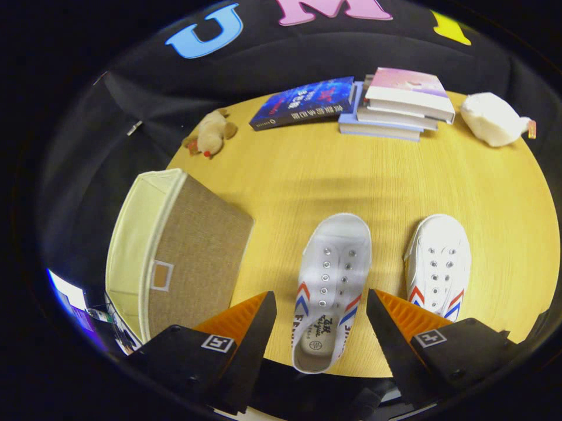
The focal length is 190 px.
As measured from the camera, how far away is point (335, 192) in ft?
0.996

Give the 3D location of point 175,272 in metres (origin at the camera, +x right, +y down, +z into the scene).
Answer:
(-0.135, 0.082, 0.200)

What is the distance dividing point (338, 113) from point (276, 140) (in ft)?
0.526

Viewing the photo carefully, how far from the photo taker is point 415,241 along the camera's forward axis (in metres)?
0.180

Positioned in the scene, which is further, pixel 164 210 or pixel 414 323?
pixel 164 210

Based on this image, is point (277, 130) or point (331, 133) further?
point (277, 130)

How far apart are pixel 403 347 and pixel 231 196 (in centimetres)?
40.0

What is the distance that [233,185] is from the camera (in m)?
0.417

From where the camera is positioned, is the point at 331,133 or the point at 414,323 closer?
the point at 414,323

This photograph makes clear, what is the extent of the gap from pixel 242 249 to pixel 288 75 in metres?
0.680

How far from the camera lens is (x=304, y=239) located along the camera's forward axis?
290mm

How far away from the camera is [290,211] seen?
324mm

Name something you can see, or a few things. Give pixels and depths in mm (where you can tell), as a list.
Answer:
- white soft obj [492, 120]
- black cloth wall [175, 99]
- blue book [301, 102]: 381 mm
- tabletop [351, 181]: 299 mm
- small plush toy [211, 134]: 495 mm

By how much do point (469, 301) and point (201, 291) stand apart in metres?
0.379

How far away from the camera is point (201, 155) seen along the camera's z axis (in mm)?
555

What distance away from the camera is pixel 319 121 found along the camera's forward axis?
0.408m

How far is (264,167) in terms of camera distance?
40.2cm

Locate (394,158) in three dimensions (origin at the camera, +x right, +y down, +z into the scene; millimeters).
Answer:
(192, -108, 282)
